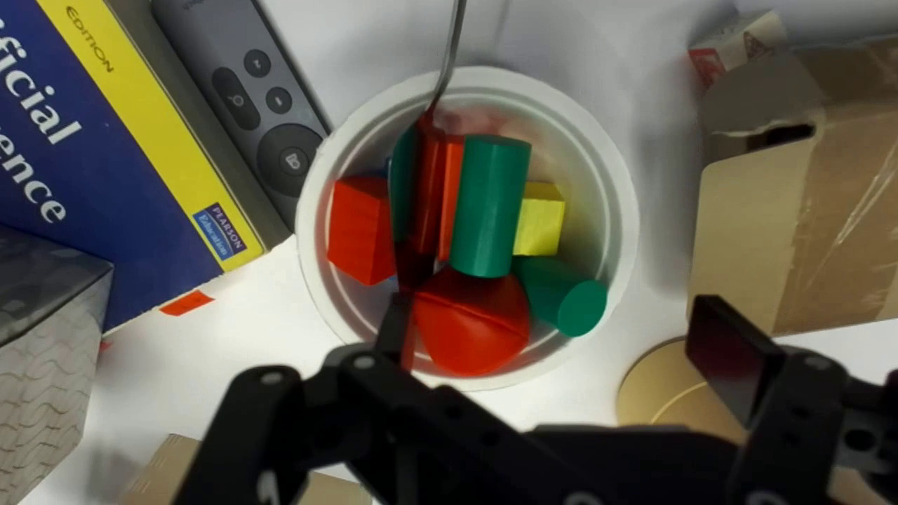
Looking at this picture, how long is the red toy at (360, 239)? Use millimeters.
Around 48 mm
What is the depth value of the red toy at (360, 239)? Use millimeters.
Around 225 mm
